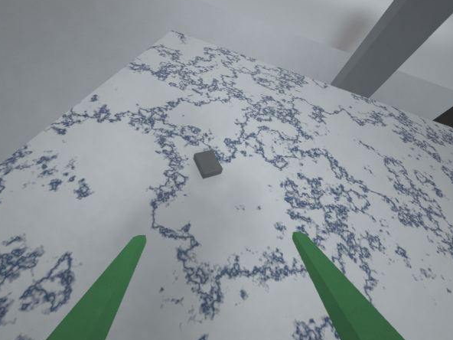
Please find the distance between the block and the gripper's fingertips.
1. 25 cm 2. 12 cm
Answer: 2.
What would it take, sideways and vertically, for the arm to point at the spot at column 289, row 246?
1. left 7 cm, then down 7 cm 2. right 7 cm, then down 7 cm 3. left 7 cm, then up 7 cm 4. right 7 cm, then up 7 cm
Answer: 2.
How far is the spot at column 289, row 246 from where the picture was taken?
1. 60 cm 2. 27 cm 3. 18 cm 4. 41 cm
Answer: 3.
How far would the fingers have to move in a straight line to touch the spot at column 428, row 230?
1. 31 cm 2. 50 cm
Answer: 1.
